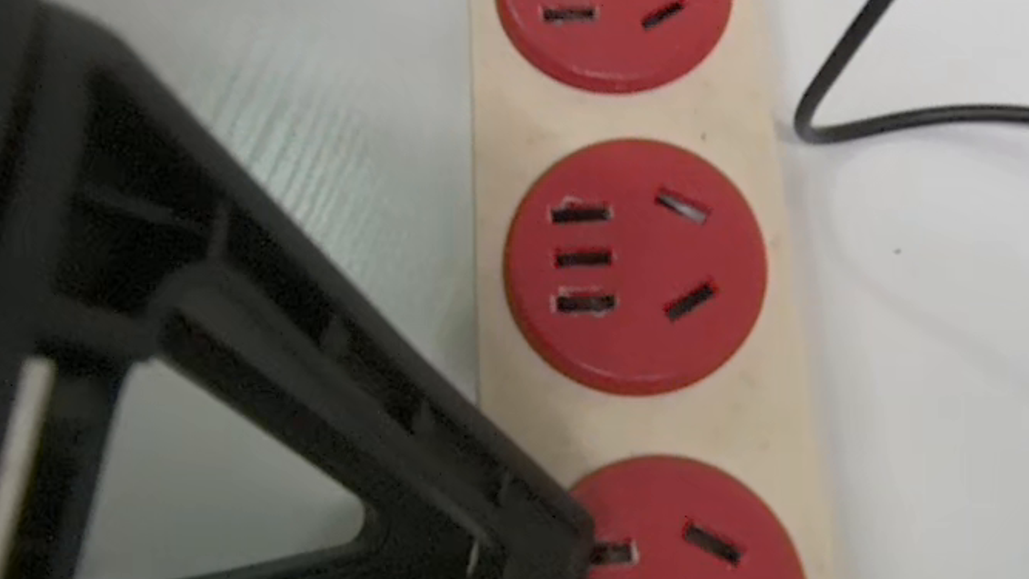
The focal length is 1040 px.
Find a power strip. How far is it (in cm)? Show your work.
Position in the image: (631, 260)
Opposite edges: (479, 347), (798, 311)
Size in pixels = √((798 - 479)² + (347 - 311)²) = 321 px
Physical size ≈ 4.3 cm
Depth = focal length · physical size / size in pixels = 1040 · 4.3 / 321 = 13.9 cm
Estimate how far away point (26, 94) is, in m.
0.064
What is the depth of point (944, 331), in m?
0.167
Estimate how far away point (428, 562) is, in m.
0.108
